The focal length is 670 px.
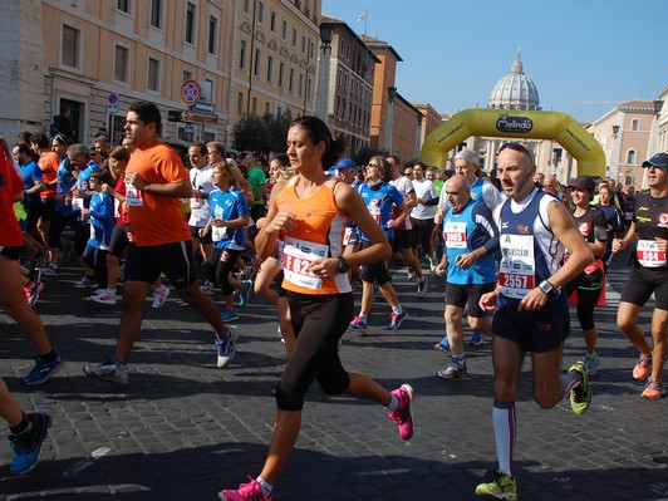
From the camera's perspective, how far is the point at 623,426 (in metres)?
5.00

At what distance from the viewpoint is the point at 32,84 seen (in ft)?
66.2

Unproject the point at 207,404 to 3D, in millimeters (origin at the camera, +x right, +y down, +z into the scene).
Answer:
(-909, 1113, 4847)

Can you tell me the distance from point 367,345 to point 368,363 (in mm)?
741

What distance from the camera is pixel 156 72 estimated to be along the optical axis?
33064 millimetres

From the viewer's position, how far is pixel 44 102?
24.3m

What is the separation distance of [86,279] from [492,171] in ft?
28.5

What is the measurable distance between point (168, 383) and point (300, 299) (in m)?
2.21

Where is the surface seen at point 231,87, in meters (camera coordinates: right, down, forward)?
(-6.31, -10.06, 41.46)

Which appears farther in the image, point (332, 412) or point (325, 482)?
point (332, 412)

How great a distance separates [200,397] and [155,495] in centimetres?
162

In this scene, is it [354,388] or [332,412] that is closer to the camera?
[354,388]

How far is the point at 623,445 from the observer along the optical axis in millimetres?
4582

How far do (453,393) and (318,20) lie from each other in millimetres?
57449

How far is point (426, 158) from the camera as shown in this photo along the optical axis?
27.4 meters

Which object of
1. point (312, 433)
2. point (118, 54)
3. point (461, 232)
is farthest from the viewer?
point (118, 54)

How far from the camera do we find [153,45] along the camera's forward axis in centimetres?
3222

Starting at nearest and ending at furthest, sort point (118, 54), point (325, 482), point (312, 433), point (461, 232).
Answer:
point (325, 482) → point (312, 433) → point (461, 232) → point (118, 54)

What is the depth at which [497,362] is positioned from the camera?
3852mm

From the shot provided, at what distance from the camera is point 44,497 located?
3.30 meters

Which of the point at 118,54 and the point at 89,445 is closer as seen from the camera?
the point at 89,445

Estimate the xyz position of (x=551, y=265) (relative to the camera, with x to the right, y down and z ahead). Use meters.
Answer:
(1.27, 0.09, 3.91)

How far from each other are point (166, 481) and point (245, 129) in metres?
38.3
